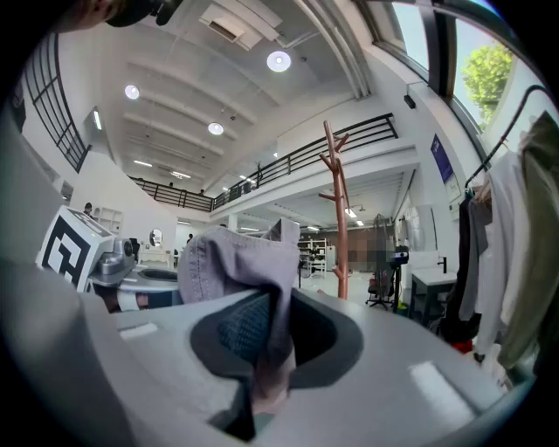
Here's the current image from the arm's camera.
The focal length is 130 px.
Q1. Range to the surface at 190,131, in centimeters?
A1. 407.7

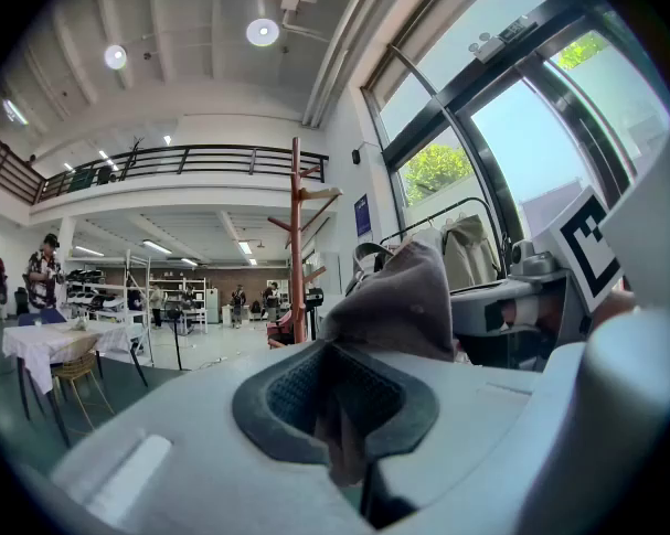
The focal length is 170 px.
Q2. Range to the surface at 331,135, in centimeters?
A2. 271.4

